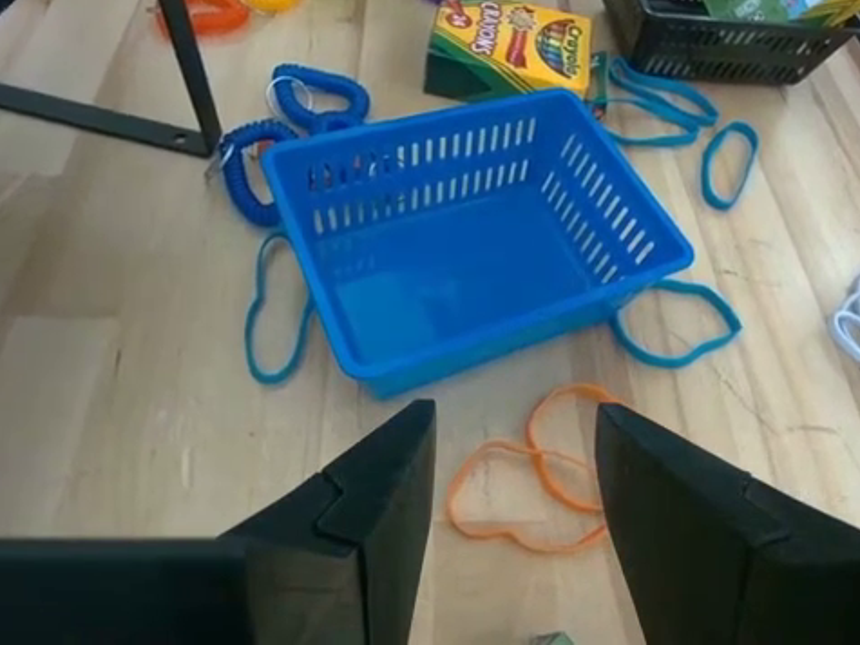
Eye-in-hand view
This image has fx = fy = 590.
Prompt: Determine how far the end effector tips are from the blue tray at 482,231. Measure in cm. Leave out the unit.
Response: 20.7

